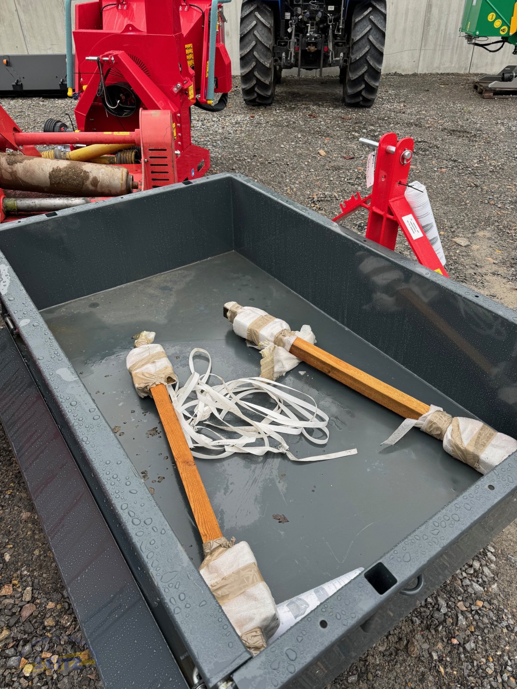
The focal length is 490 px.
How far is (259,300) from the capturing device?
7.93 feet

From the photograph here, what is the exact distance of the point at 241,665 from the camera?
0.74 m

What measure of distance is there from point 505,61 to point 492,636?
11182 mm

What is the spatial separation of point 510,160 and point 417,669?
5348mm

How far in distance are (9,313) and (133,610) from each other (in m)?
0.98

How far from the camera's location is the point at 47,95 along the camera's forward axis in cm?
692

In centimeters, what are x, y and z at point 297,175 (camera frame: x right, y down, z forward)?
(39, -171, 495)

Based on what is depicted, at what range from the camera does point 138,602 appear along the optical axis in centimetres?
121

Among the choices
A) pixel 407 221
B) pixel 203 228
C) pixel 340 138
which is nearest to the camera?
pixel 407 221

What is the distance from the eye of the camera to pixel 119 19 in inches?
127

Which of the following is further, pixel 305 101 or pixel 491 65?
pixel 491 65

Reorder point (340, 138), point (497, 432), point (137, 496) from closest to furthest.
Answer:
point (137, 496), point (497, 432), point (340, 138)

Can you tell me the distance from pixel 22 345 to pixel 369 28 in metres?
6.28

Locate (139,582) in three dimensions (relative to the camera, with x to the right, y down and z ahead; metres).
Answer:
(-0.29, 0.59, 1.21)

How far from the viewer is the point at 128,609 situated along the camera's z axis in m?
1.22

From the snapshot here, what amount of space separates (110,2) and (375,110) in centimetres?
462

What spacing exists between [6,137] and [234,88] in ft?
20.4

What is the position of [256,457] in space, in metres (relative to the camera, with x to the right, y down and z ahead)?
(-0.01, 0.40, 1.71)

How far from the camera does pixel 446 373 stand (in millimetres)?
1772

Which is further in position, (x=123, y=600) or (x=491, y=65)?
(x=491, y=65)

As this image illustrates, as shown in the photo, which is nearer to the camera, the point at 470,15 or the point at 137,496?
the point at 137,496

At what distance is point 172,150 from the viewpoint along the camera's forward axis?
2818mm

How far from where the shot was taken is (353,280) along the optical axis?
2043mm
